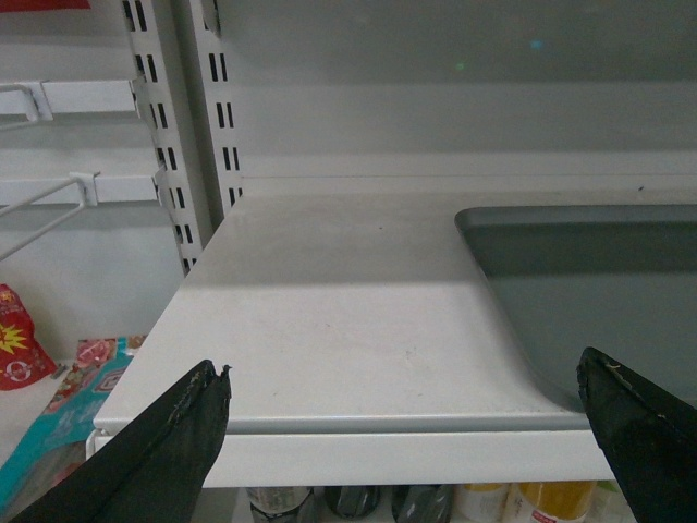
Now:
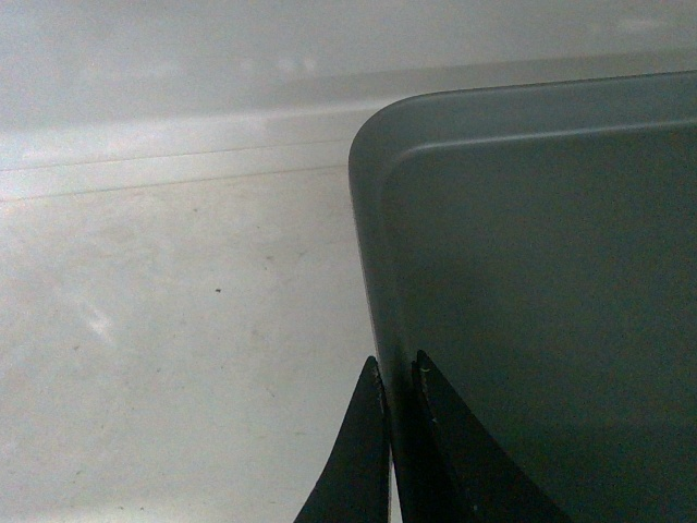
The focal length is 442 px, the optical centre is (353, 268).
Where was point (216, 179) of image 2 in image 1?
[368, 192]
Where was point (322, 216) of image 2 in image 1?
[435, 207]
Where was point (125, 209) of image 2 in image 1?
[318, 201]
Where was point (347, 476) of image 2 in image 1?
on the gripper
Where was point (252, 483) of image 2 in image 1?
[416, 282]
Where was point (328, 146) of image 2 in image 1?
[436, 177]
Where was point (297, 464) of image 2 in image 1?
[439, 278]
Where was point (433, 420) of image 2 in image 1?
on the gripper
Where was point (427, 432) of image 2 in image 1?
on the gripper
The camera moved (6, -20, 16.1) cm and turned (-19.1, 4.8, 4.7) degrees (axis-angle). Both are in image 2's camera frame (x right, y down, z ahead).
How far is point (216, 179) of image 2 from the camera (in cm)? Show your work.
Match in image 1: (368, 192)
Lens distortion: small
Without the rotation = (368, 192) rotated by (19.1, -4.8, -4.7) degrees = (316, 25)
Disparity in y = 25 - 179 = -154 px
Pixels from centre = 25 - 268 = -243 px
Depth = (focal length * move down - pixels from centre * move ahead) / disparity = (442 * (-20) - (-243) * 16.1) / (-154) = (-8840 - (-3912.3)) / (-154) = -4927.7 / (-154) = 32.0 cm
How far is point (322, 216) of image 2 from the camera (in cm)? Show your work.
Match in image 1: (435, 207)
Lens distortion: small
Without the rotation = (435, 207) rotated by (19.1, -4.8, -4.7) degrees = (392, 39)
Disparity in y = 39 - 216 = -177 px
Pixels from centre = 39 - 268 = -229 px
Depth = (focal length * move down - pixels from centre * move ahead) / disparity = (442 * (-20) - (-229) * 16.1) / (-177) = (-8840 - (-3686.9)) / (-177) = -5153.1 / (-177) = 29.1 cm
